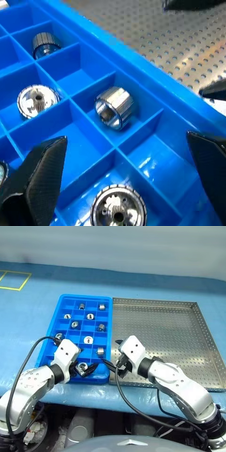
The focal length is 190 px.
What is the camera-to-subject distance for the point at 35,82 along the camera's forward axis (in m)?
0.191

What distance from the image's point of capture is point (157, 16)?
33.4cm

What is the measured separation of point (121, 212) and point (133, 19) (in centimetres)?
30.2

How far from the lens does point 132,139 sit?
0.152m

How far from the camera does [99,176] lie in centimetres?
15.0

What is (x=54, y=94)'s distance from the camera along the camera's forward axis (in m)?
0.170

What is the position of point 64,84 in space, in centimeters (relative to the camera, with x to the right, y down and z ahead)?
(-5.4, -3.3, 20.7)

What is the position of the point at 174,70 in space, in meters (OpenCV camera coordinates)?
(0.083, -0.057, 0.251)

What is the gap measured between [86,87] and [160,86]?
2.51 inches

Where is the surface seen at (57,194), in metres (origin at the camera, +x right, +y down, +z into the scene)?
(-0.026, 0.038, 0.085)

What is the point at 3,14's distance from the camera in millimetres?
218

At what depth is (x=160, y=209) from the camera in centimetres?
12.6

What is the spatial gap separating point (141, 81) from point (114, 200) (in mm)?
94

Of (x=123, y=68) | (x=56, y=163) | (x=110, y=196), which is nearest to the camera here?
(x=56, y=163)

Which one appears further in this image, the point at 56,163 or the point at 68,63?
the point at 68,63

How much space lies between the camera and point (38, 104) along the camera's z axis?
164 millimetres

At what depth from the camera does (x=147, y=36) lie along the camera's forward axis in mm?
294

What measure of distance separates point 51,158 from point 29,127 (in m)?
0.079

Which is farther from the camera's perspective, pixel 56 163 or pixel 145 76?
pixel 145 76

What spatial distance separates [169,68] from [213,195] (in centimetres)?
20.1

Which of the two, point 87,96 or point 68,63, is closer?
point 87,96

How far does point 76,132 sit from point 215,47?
265 millimetres

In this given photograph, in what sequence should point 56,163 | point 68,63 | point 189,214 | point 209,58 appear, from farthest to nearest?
1. point 209,58
2. point 68,63
3. point 189,214
4. point 56,163
